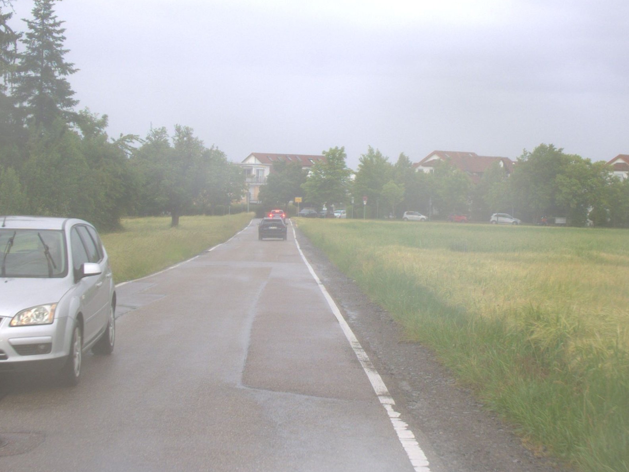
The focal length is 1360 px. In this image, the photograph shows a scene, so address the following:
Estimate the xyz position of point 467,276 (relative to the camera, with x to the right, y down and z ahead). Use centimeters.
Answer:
(247, 66, 2207)

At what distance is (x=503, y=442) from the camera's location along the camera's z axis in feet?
30.6

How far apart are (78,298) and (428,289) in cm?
1060

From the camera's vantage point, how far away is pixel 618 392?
9.13 m

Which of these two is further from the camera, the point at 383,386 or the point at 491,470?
the point at 383,386

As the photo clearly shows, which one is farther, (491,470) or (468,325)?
(468,325)

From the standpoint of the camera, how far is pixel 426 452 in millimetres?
9010

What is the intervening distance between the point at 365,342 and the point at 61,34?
65.4 m

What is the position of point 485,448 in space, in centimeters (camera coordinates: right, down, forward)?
(116, 143, 926)

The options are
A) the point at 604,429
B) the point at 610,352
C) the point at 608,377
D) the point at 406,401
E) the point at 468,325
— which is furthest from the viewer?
the point at 468,325

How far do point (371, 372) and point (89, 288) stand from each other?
116 inches

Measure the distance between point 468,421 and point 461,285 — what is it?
9.53 m

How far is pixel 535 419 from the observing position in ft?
31.4

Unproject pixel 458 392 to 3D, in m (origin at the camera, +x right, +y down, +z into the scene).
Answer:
(1.30, 1.40, 12.36)

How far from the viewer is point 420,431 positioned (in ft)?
32.7

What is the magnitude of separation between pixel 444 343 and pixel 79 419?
18.1 feet

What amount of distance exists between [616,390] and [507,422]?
1514 millimetres

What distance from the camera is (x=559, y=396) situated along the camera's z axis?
32.8 ft

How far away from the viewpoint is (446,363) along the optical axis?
45.4ft

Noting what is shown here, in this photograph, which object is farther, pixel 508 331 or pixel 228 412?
pixel 508 331

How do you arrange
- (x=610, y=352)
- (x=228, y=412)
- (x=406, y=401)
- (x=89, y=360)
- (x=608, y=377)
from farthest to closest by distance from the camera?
(x=89, y=360) → (x=406, y=401) → (x=228, y=412) → (x=610, y=352) → (x=608, y=377)

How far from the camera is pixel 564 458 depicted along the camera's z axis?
335 inches

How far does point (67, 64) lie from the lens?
79.3 meters
